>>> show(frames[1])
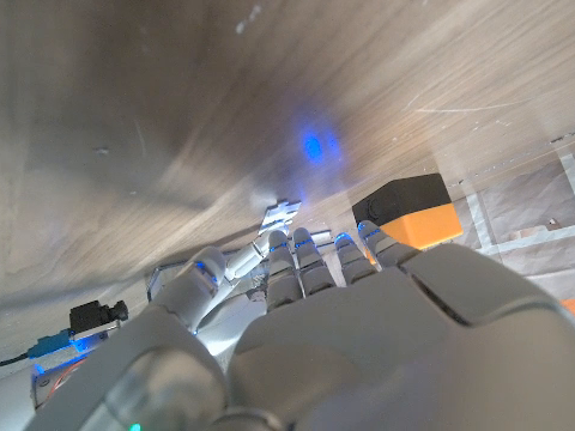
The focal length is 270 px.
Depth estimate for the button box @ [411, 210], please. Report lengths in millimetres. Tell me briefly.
237 mm, roughly.

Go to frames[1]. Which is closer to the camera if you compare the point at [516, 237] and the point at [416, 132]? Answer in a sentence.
Pretty sure it's the point at [416, 132].

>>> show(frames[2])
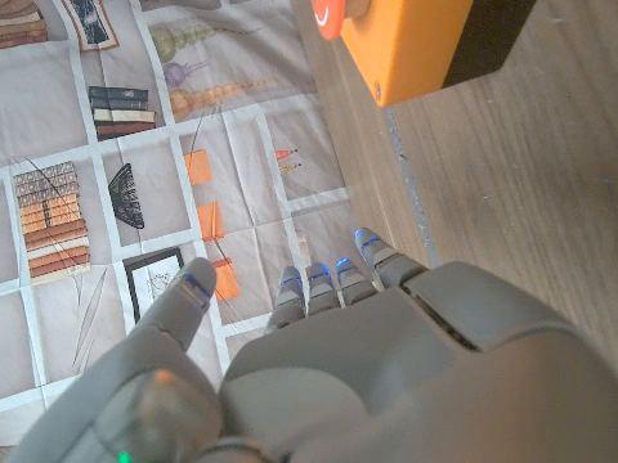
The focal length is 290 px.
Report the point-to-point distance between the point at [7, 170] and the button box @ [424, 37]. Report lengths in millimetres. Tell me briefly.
Somewhere around 712 mm.

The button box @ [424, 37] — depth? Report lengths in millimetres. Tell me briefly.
Looks like 114 mm.

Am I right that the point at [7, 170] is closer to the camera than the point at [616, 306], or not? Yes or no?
no

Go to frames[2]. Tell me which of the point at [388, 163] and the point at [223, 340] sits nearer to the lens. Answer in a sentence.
The point at [388, 163] is closer.

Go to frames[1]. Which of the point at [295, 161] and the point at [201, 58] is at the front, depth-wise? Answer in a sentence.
It's the point at [201, 58].

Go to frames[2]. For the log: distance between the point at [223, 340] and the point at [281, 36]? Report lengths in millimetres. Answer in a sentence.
The distance is about 541 mm.

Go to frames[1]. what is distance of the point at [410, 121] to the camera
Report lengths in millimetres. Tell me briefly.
About 127 mm.

